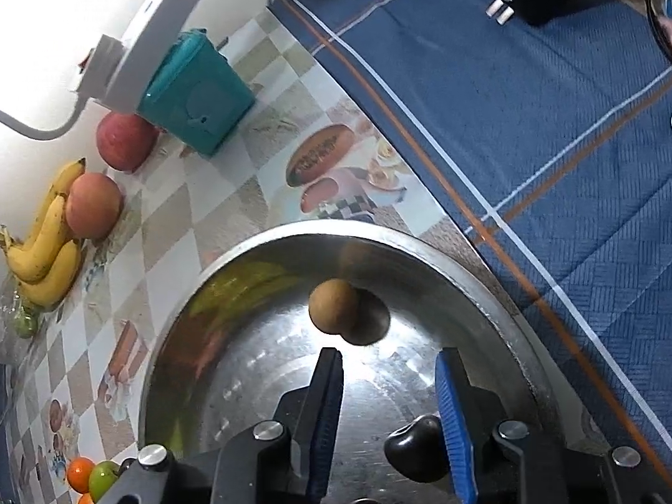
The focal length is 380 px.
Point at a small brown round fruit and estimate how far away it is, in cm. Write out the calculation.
Pixel: (333, 303)
Edge pixels: (333, 278), (333, 334)
Apparent size = 334 - 278 = 56 px
Real size: about 2.6 cm
Distance = focal length * real size / apparent size = 380 * 2.6 / 56 = 17.6 cm
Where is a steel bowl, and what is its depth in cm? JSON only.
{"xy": [239, 343], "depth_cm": 21.5}
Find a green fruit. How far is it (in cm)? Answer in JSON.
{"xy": [98, 483], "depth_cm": 19.1}
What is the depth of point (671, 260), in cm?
13.9
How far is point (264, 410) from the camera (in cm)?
19.6
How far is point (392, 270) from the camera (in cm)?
16.8
